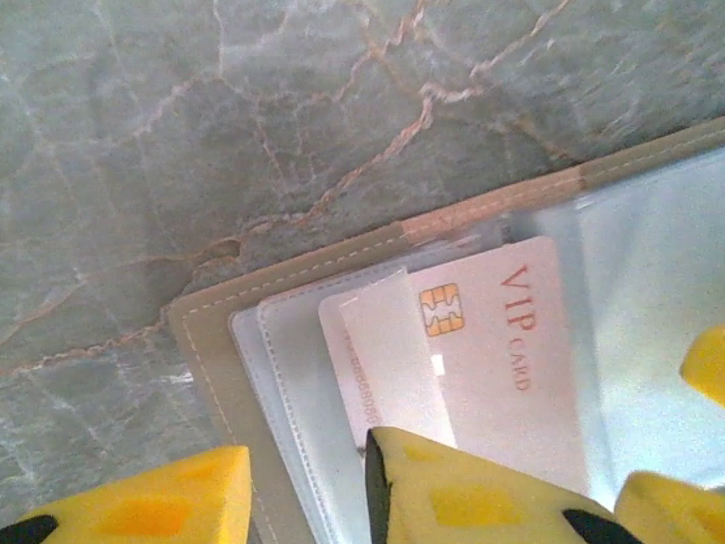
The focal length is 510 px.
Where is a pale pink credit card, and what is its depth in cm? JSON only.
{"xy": [503, 356], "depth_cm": 11.9}
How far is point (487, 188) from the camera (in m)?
0.12
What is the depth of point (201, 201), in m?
0.12
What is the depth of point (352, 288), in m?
0.12
